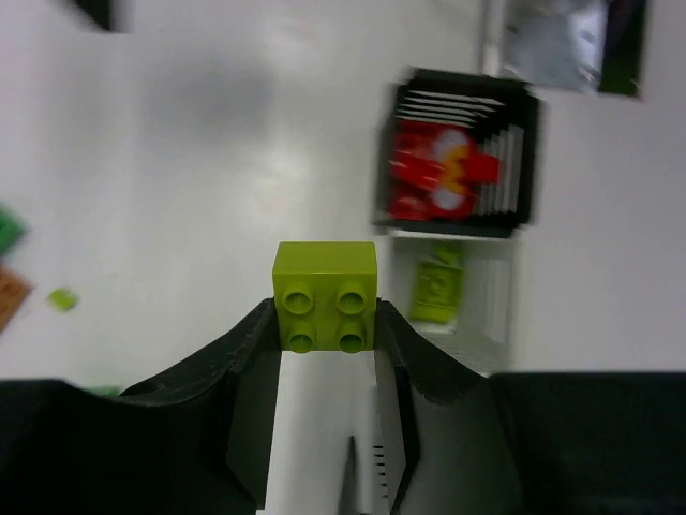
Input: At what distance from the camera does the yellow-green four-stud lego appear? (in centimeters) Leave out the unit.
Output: 12.5
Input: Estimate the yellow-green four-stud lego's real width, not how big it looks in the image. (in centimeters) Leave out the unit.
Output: 3.1
